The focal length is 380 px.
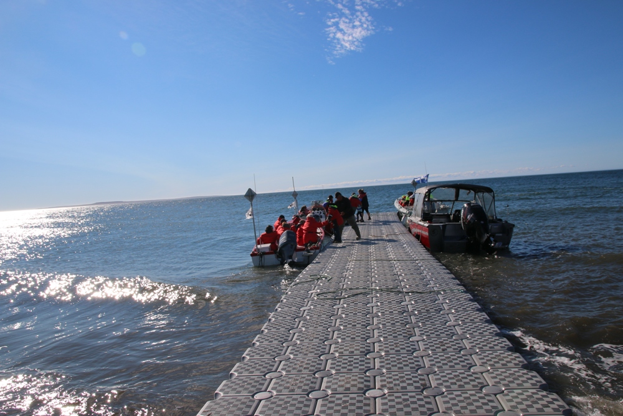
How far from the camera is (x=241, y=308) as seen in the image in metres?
8.34

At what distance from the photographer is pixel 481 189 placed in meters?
13.1

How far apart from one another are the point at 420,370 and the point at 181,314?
6.27 metres

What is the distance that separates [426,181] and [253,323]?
1731cm

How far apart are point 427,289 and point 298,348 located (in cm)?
300

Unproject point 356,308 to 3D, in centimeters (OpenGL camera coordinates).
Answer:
(66, -148, -559)

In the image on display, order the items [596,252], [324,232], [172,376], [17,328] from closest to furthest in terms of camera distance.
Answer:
[172,376]
[17,328]
[596,252]
[324,232]

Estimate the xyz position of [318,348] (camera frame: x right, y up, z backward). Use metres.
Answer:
(0.07, -1.55, -4.18)

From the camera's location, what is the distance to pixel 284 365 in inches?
150

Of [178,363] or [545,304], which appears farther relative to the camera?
[545,304]

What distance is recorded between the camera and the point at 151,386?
4.98 metres

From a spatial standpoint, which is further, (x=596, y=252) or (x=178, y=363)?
(x=596, y=252)

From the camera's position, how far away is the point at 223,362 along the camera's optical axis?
5.48 m

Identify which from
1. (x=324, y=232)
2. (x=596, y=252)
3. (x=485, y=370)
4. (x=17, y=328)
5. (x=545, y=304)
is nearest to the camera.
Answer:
(x=485, y=370)

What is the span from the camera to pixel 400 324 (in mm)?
4832

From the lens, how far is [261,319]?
7379mm

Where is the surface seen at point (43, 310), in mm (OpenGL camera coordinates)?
(-7050, -2692, -9992)

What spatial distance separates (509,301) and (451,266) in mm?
3469

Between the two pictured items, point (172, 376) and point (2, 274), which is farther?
point (2, 274)

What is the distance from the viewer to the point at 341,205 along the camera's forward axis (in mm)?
13078

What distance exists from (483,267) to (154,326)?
8471mm

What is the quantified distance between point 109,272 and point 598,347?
15.7m

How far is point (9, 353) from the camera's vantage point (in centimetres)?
689
